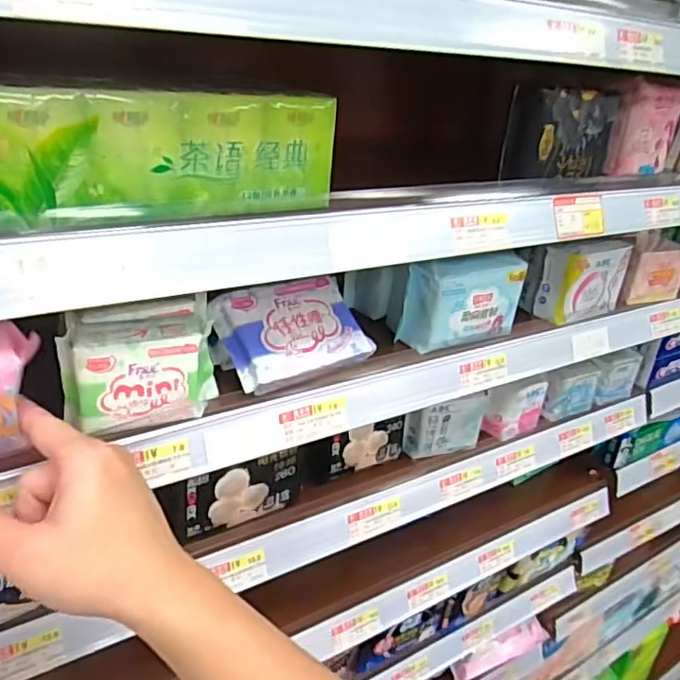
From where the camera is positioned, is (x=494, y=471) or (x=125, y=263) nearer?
(x=125, y=263)

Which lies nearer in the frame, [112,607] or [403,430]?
[112,607]

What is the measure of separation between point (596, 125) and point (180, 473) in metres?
0.483

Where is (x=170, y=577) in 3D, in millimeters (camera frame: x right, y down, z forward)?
(-93, 131, 337)

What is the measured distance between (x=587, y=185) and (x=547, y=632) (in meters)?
0.917

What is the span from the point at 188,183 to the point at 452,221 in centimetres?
21.8

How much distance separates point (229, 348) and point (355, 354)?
11.0cm

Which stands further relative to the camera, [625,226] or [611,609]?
[611,609]

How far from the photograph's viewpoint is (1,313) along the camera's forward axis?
0.359 m

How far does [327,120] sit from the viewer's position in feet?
1.339

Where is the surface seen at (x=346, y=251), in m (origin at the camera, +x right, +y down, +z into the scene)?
(0.005, -0.064, 0.432)

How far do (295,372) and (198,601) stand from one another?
20.1 cm

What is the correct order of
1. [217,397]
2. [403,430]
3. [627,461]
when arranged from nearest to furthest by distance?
[217,397]
[403,430]
[627,461]

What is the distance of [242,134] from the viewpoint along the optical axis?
38.1cm

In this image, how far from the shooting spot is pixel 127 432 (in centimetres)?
42.9

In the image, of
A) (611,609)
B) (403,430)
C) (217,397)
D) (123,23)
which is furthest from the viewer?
(611,609)

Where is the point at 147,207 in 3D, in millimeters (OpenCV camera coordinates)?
(-118, -81, 372)

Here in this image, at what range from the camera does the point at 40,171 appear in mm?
328

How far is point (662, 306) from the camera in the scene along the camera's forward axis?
0.789m

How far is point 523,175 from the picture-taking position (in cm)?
55.8

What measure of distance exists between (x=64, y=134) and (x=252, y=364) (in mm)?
215

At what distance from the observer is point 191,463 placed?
0.452m

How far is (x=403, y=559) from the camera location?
808 mm
